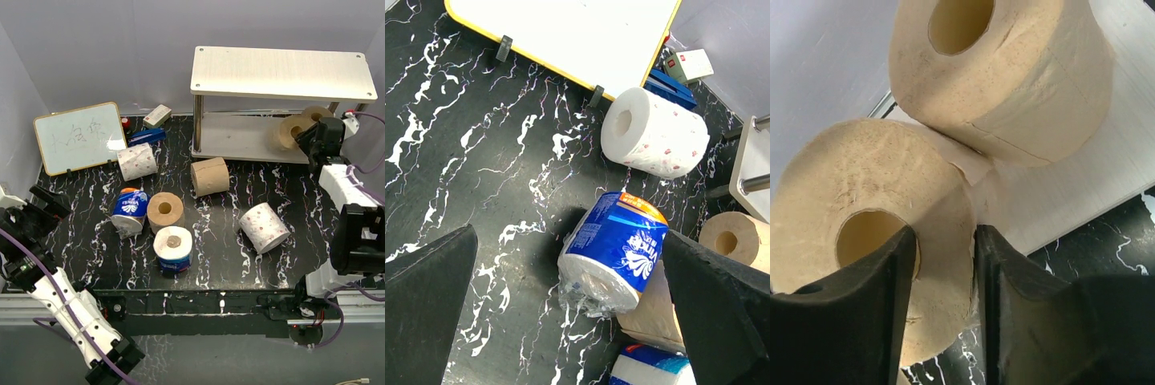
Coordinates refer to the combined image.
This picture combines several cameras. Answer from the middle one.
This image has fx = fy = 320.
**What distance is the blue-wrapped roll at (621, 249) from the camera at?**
The blue-wrapped roll at (621, 249) sits about 33.8 cm away.

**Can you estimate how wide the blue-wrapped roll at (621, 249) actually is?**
Looks like 10.3 cm.

